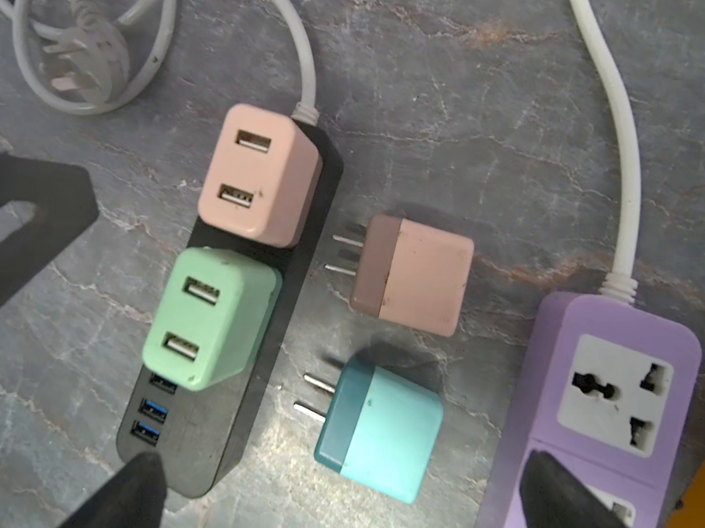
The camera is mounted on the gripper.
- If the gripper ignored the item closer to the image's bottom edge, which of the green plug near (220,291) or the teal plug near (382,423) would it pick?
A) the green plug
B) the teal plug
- A
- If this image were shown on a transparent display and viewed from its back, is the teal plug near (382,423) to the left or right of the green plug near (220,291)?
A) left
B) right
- A
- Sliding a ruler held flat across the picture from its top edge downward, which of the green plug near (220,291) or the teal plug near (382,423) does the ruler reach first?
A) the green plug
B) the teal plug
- A
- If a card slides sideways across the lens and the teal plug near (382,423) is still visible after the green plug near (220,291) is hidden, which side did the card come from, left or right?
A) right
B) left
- B
